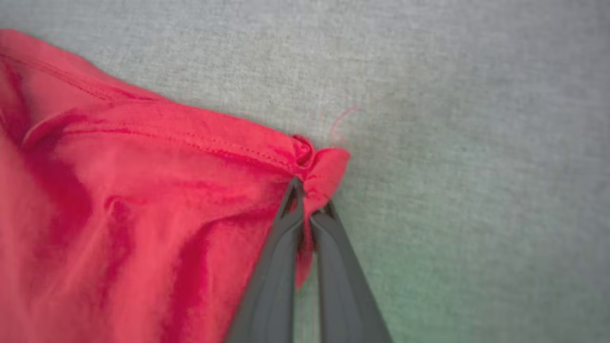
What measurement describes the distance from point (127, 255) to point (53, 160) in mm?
71

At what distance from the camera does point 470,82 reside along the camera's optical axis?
10.3cm

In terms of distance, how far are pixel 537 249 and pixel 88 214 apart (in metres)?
0.21

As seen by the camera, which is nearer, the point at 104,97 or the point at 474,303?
the point at 474,303

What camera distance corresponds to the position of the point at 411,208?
0.331 ft

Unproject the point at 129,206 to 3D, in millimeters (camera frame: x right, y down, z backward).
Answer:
(-88, 19, -115)

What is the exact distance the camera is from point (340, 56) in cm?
11.1

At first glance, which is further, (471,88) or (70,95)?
(70,95)

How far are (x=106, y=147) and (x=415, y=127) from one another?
0.504 feet

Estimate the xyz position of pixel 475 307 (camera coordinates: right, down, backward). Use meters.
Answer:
(0.073, 0.059, -0.095)

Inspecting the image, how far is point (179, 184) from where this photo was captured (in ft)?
0.37

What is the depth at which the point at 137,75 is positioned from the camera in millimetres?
123

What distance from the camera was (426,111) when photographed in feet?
0.34

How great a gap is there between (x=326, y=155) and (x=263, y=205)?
0.04 m

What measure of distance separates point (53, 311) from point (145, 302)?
5.3 centimetres

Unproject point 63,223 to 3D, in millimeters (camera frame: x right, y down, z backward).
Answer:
(-131, 29, -120)

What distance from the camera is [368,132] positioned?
0.11 m

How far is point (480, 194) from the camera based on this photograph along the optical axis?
0.10 meters

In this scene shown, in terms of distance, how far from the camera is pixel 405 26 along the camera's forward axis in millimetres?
110
